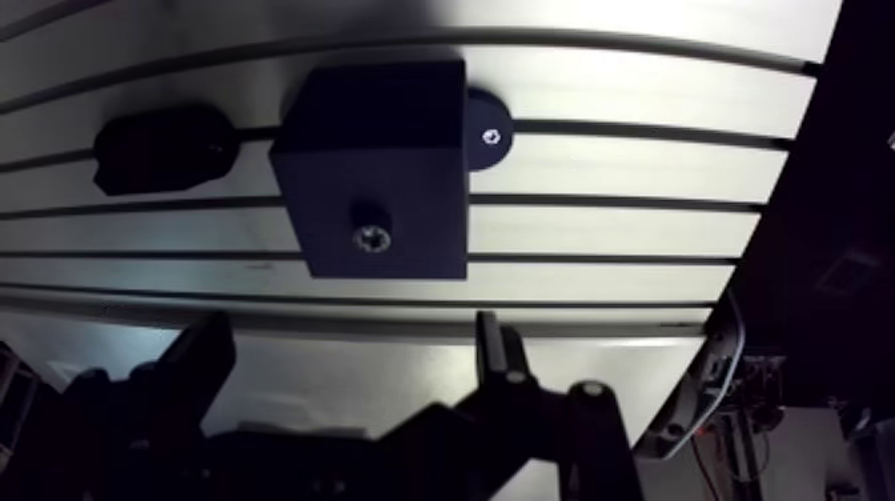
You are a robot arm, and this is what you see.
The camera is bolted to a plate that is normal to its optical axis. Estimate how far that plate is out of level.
48°
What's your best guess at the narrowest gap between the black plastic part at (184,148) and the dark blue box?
5.8 cm
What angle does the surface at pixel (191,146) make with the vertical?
68°
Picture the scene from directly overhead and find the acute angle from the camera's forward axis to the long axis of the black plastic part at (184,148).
84°
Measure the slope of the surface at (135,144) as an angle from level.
37°
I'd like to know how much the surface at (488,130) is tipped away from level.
18°
